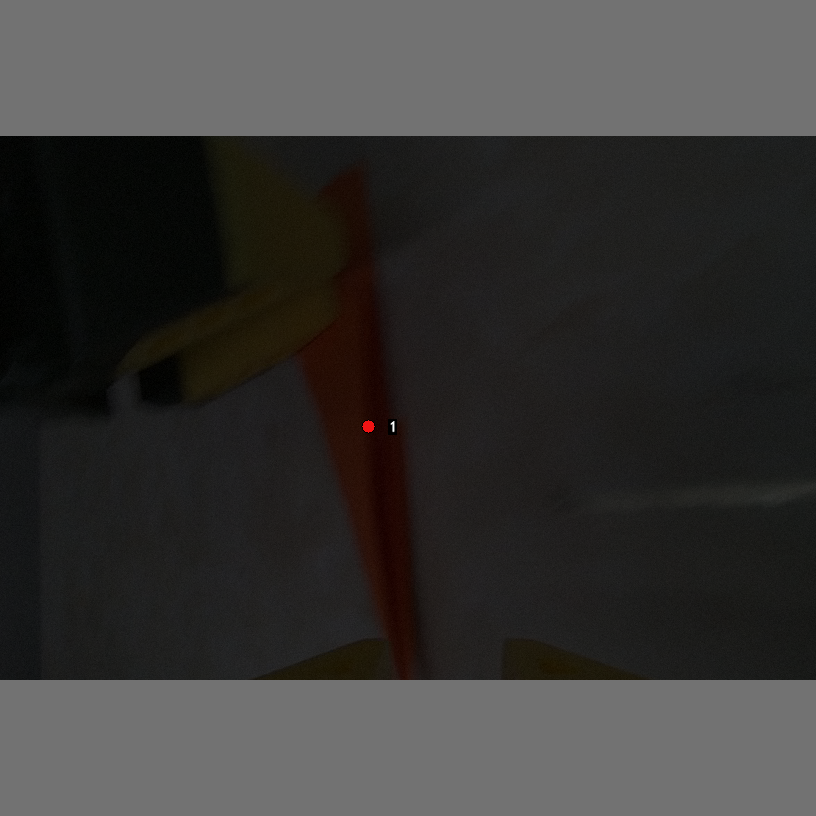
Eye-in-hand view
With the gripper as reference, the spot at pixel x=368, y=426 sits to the left.
